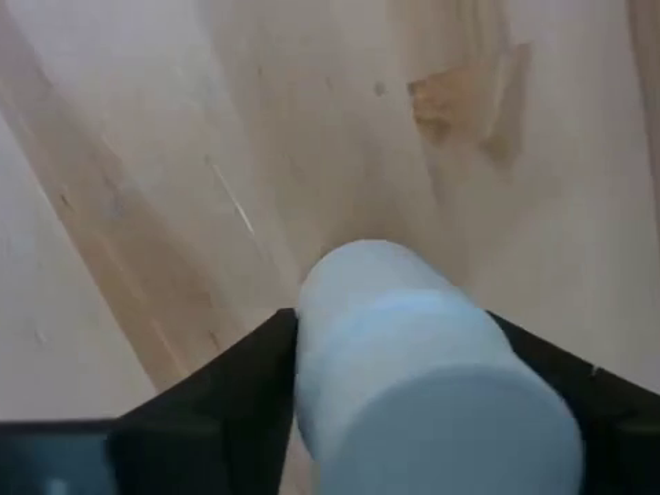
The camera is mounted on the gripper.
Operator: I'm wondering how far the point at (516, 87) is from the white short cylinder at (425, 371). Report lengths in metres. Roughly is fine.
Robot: 0.10 m
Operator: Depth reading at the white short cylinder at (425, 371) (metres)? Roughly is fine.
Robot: 0.06 m
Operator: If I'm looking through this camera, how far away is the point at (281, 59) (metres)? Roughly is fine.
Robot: 0.11 m
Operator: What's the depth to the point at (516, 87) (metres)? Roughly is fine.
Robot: 0.13 m
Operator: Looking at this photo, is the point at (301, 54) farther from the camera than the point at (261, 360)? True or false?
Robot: true
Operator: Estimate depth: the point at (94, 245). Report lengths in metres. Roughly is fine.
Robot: 0.11 m
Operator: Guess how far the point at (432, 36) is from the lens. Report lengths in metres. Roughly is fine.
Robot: 0.12 m
